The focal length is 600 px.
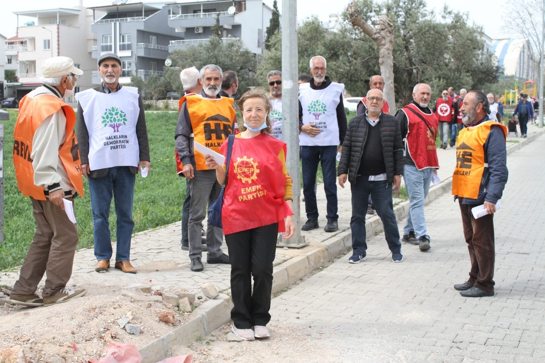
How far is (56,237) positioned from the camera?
16.1ft

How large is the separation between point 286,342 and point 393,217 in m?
3.06

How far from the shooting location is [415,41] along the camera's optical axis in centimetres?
3528

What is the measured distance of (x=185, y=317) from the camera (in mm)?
4781

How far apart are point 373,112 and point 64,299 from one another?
4100mm

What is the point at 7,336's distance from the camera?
397cm

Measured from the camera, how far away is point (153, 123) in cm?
2688

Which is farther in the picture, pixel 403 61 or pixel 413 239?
pixel 403 61

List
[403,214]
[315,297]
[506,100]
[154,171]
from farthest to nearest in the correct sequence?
[506,100] → [154,171] → [403,214] → [315,297]

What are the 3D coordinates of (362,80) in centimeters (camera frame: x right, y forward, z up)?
(563, 3725, 630)

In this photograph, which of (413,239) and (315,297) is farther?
(413,239)

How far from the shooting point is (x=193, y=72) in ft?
23.2

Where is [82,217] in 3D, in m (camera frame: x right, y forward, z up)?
(-2.95, 9.30, -0.57)

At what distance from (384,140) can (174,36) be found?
73.8 m

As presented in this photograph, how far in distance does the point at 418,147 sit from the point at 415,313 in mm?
3021

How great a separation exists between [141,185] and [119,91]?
6773 millimetres

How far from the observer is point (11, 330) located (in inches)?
160

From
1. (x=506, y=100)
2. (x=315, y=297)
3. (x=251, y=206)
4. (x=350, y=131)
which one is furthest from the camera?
(x=506, y=100)

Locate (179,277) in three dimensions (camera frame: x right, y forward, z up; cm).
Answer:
(-95, 604, -97)

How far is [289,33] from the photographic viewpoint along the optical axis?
7.16 m

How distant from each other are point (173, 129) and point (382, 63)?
43.4ft

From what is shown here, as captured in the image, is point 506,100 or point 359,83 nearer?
point 359,83

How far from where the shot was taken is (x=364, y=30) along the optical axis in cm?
1357
